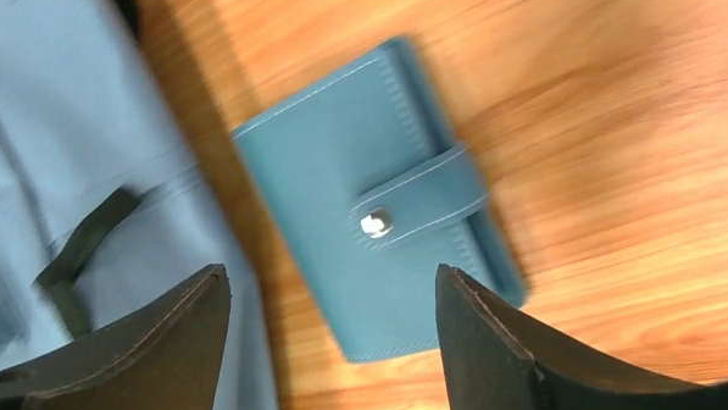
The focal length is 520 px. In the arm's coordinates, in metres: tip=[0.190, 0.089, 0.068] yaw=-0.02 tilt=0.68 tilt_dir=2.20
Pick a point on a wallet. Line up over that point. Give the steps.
Wallet: pixel (360, 165)
Spot straight below the gripper: (367, 232)
Gap right in the picture ≈ -0.005 m
Gap up in the picture ≈ 0.023 m
Picture right, in the arm's axes = (cos(yaw), sin(yaw)) = (cos(-0.02), sin(-0.02)) = (1.000, -0.020)
Picture up, in the arm's axes = (-sin(yaw), cos(yaw)) = (0.020, 1.000)
Move = gap right × picture right + gap up × picture up = -0.005 × (1.000, -0.020) + 0.023 × (0.020, 1.000) = (-0.005, 0.023) m
Target = tip + move = (0.190, 0.089) + (-0.005, 0.023) = (0.185, 0.112) m
Length of the move = √((-0.005)² + 0.023²) = 0.024 m
Already lined up (within 0.02 m)? 0.024 ≥ 0.02, so no
